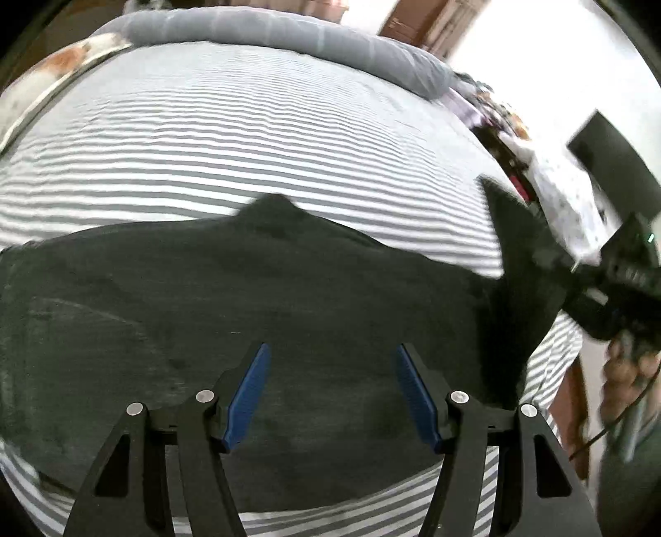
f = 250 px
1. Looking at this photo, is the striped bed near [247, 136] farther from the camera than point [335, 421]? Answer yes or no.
Yes.
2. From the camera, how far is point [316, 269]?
Depth: 19cm.
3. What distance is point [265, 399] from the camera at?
Roughly 14cm from the viewpoint.
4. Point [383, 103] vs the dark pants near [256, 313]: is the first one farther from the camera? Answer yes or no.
Yes.
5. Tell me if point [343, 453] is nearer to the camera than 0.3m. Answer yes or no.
Yes.
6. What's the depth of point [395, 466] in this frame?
Estimated at 15cm.
